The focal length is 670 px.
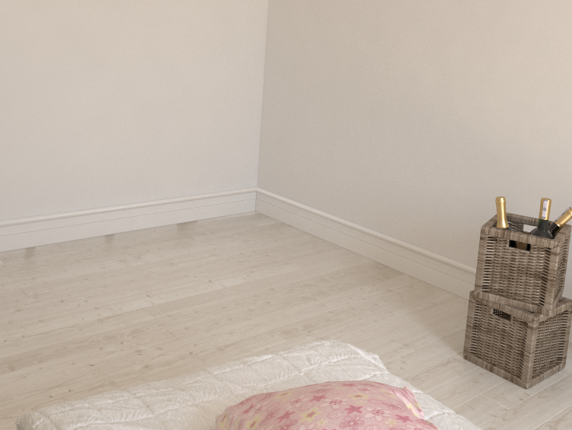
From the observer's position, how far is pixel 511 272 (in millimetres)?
2435

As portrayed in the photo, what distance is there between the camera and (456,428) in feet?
4.23

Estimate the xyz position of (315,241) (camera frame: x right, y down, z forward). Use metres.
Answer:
(0.17, 0.15, 3.88)

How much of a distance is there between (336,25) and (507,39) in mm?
1089

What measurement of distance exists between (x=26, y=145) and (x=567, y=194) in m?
2.54

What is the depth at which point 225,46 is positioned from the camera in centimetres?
394

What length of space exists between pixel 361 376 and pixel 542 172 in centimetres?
173

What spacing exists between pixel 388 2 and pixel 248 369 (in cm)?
241

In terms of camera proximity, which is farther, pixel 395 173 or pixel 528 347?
pixel 395 173

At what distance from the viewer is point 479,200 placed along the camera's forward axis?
3.07 m

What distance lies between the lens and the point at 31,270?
322cm

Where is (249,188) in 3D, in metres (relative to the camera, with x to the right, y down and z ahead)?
(-0.23, -0.17, 4.32)

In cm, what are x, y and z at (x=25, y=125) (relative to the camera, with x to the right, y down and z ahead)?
(-129, -44, 333)

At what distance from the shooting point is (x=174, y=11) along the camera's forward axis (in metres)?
3.66

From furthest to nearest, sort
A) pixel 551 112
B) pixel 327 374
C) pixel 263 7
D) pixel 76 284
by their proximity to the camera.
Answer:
pixel 263 7
pixel 76 284
pixel 551 112
pixel 327 374

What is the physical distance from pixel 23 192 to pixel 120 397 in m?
2.40

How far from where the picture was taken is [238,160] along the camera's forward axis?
4226 millimetres

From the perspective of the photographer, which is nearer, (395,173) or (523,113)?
(523,113)

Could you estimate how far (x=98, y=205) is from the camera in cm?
370

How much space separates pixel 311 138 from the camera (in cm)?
391

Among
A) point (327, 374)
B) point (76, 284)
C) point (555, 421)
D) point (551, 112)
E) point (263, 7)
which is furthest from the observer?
point (263, 7)

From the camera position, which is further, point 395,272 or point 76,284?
point 395,272

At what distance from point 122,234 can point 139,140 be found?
1.72 feet
